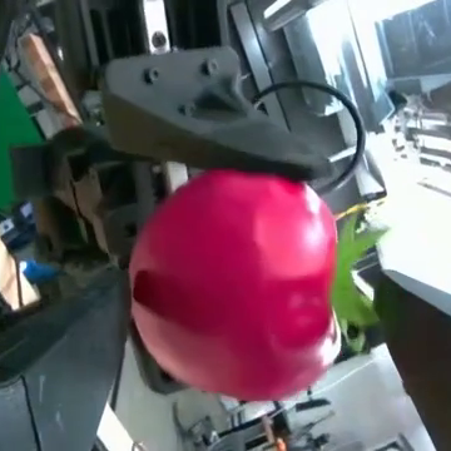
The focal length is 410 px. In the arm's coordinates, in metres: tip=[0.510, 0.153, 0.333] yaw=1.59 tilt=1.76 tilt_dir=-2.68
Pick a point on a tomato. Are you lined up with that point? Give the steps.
Tomato: at (233, 287)
Where the gripper would land, going straight down: (172, 333)
Offset right in the image ≈ -0.005 m (measured in the arm's xy plane; from this camera angle, the point appears right of the landing spot)
Offset up in the image ≈ -0.012 m (measured in the arm's xy plane; from this camera angle, the point appears above the landing spot)
Image right, in the arm's axes = (cos(yaw), sin(yaw)) = (cos(1.59), sin(1.59)) = (-0.019, 1.000)
Image up, in the arm's axes = (-sin(yaw), cos(yaw)) = (-1.000, -0.019)
Move = offset right × image right + offset up × image up = -0.005 × (-0.019, 1.000) + (-0.012) × (-1.000, -0.019) = (0.012, -0.005) m
Target = tip + move = (0.510, 0.153) + (0.012, -0.005) = (0.522, 0.148) m
Length of the move = √(0.012² + (-0.005)²) = 0.013 m
Lined up (within 0.02 m)? 0.013 < 0.02, so yes
